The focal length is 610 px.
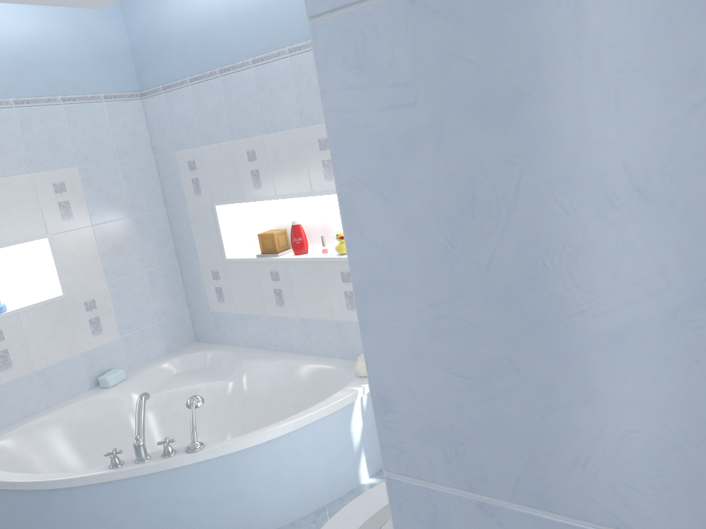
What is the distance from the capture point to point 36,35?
126 inches

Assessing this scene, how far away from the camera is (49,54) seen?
3251 millimetres

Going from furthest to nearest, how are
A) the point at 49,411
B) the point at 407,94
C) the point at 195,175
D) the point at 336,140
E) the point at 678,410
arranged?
the point at 195,175, the point at 49,411, the point at 336,140, the point at 407,94, the point at 678,410

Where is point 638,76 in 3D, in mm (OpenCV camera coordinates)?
(138, -91, 297)

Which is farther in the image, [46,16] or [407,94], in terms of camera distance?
[46,16]

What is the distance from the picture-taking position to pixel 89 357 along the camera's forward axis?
3.42m

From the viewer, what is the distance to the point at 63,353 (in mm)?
3302

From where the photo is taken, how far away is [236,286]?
361cm

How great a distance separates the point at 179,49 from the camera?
3370mm

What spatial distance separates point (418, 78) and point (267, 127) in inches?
113

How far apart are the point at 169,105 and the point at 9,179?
952 millimetres

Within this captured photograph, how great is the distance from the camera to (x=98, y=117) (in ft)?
11.4

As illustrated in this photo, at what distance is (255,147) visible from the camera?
322 cm

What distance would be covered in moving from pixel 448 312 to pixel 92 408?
3.31 m

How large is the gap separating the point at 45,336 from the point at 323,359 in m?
1.47

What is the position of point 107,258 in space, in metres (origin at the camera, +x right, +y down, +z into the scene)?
(-1.41, -0.03, 3.50)

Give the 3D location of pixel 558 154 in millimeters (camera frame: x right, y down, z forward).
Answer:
(110, -59, 329)

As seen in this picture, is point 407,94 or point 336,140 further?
point 336,140

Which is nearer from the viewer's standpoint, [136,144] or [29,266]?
[29,266]

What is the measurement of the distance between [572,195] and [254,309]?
333 cm

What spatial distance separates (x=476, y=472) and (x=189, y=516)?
241 centimetres

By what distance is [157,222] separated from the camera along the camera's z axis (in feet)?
12.4

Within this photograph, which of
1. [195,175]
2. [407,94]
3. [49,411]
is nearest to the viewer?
[407,94]
